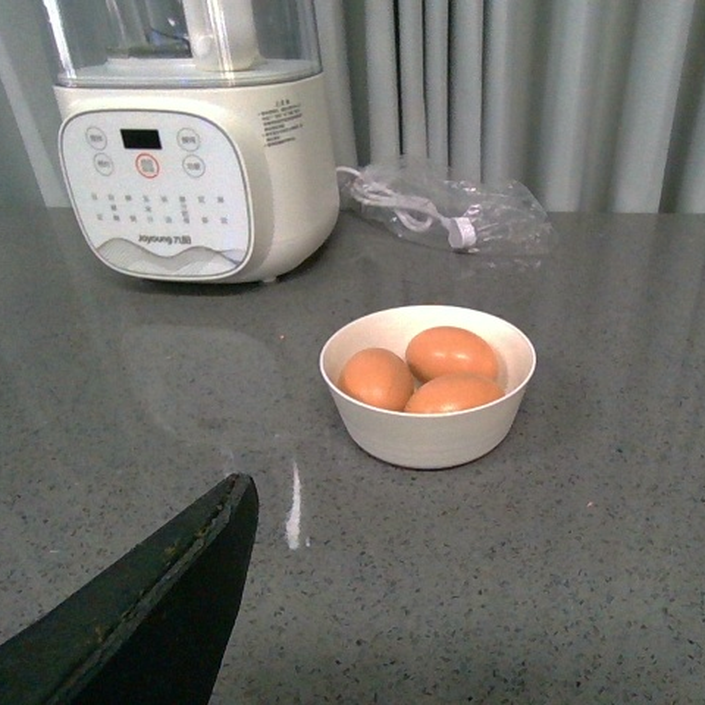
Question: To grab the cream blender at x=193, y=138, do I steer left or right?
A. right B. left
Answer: B

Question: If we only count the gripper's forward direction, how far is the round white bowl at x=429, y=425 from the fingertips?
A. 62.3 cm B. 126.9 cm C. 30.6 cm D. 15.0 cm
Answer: D

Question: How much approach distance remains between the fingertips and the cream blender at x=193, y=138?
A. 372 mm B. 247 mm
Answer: A

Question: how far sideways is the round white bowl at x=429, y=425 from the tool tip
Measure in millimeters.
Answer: Left 12 mm

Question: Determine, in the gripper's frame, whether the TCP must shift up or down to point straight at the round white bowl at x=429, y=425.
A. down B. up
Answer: A

